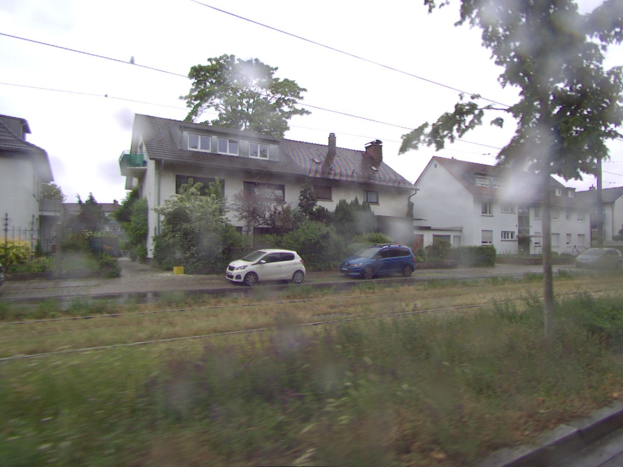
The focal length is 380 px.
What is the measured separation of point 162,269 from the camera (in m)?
19.8

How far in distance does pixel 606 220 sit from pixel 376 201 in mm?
54648

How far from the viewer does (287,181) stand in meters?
27.5

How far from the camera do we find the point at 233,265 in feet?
52.7

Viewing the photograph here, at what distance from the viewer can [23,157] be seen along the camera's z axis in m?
21.5

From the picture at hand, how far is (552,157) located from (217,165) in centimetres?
2216

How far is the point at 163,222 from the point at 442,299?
13.6 m

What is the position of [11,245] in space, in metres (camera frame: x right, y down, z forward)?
(-13.23, 0.53, 16.33)

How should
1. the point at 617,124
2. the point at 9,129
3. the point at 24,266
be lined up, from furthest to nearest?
the point at 9,129
the point at 24,266
the point at 617,124

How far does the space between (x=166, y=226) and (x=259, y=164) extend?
29.0 feet

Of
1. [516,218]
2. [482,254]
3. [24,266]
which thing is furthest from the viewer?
[516,218]

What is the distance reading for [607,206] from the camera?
65.4 m

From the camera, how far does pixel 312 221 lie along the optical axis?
76.0 ft

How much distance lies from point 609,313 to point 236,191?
22113mm

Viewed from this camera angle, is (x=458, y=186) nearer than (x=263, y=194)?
No

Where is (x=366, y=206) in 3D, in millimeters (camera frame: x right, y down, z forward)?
(3945, -1907, 28041)

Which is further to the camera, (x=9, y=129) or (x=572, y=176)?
(x=9, y=129)

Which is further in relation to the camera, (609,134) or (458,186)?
(458,186)

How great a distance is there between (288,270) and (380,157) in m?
23.1

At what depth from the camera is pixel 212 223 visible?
18890 mm

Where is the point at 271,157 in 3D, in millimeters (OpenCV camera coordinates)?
(-2875, -5229, 27517)

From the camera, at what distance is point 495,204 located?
4034cm

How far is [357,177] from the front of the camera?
30.1 m
